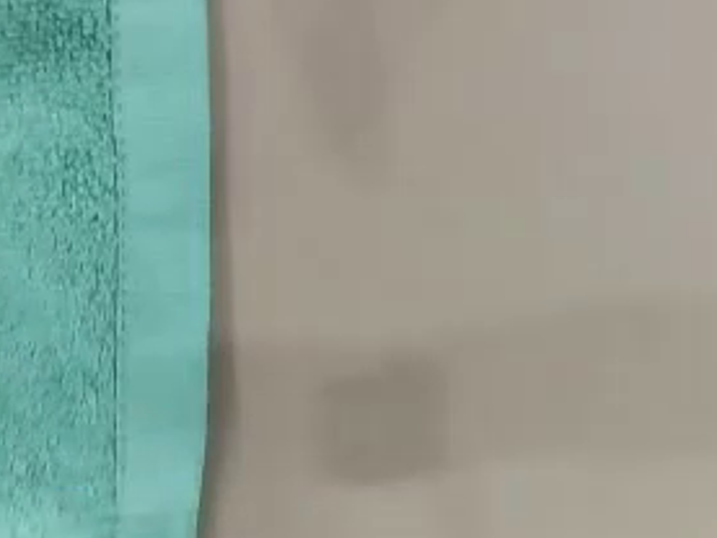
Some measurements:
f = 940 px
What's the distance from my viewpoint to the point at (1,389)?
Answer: 19.1 centimetres.
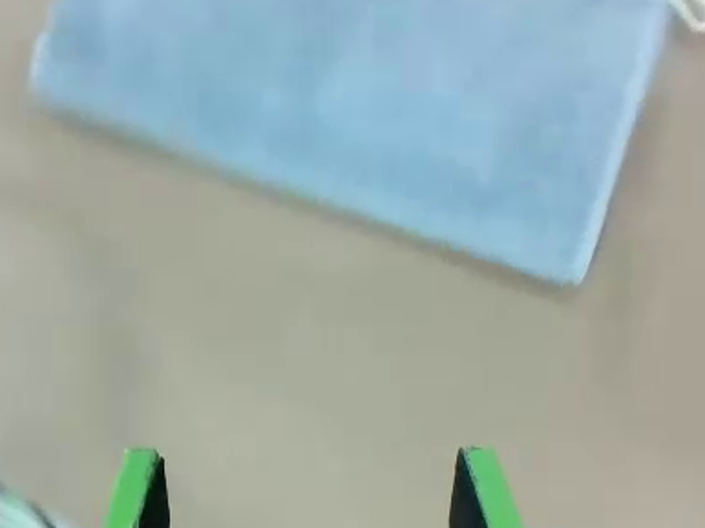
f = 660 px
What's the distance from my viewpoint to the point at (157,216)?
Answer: 38.2 centimetres.
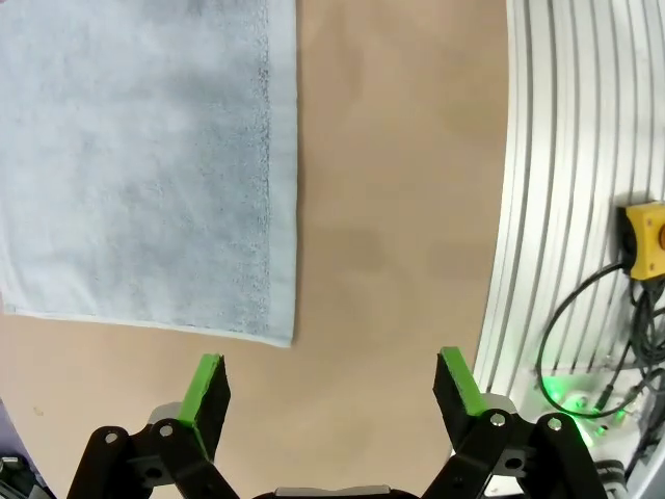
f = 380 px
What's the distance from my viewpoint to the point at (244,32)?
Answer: 21.5 centimetres.
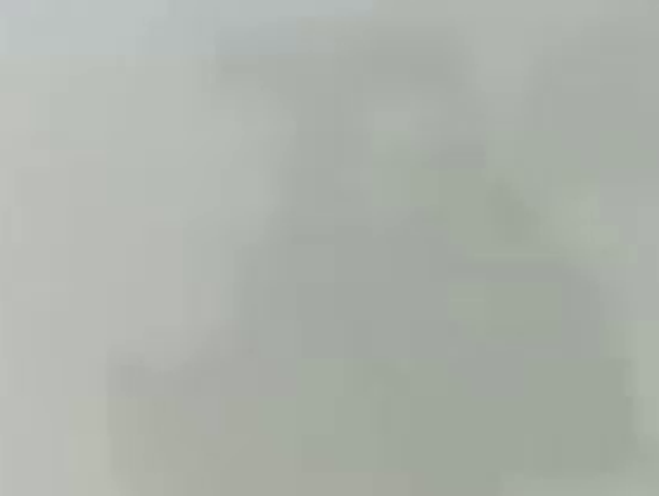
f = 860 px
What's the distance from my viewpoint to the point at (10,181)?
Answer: 29.5 centimetres.
